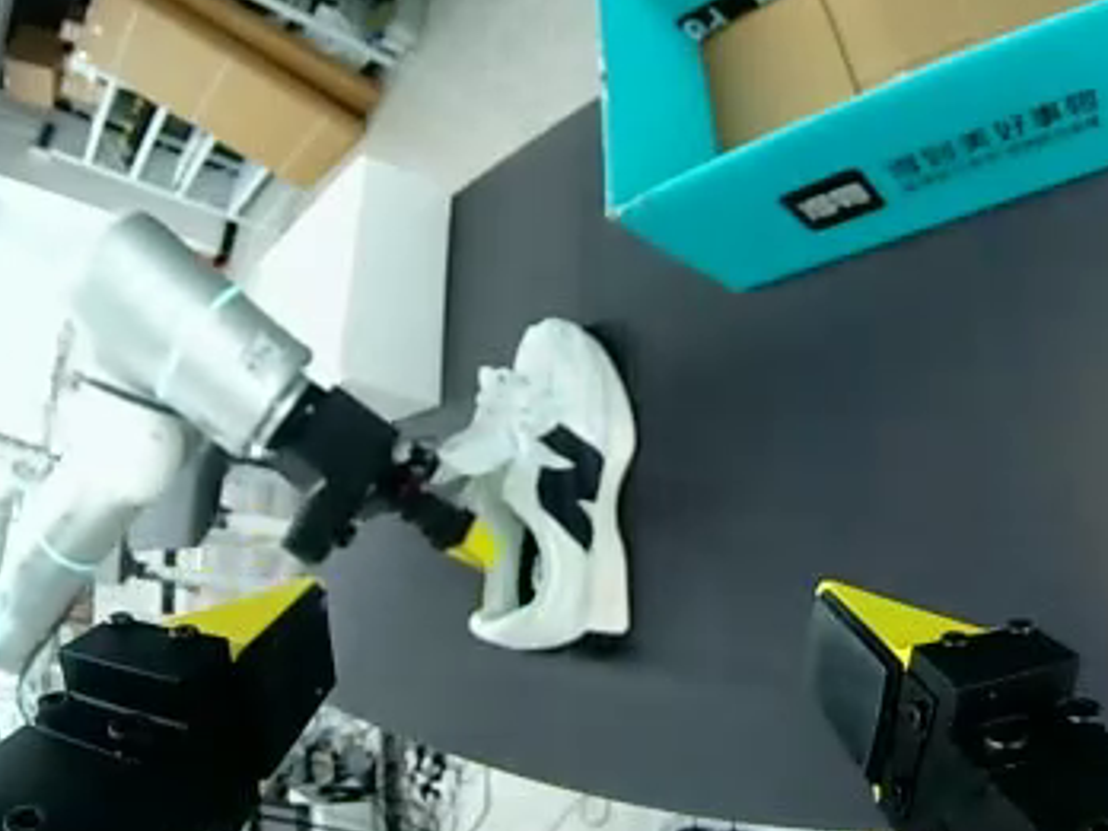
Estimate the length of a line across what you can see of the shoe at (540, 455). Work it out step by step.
True span ≈ 25.7 cm
Edge pixels: (520, 344), (573, 639)
Span in pixels = √((573 - 520)² + (639 - 344)²) = 300 px
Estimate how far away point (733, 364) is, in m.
0.518
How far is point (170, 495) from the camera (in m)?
1.810
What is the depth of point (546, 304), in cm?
69.9
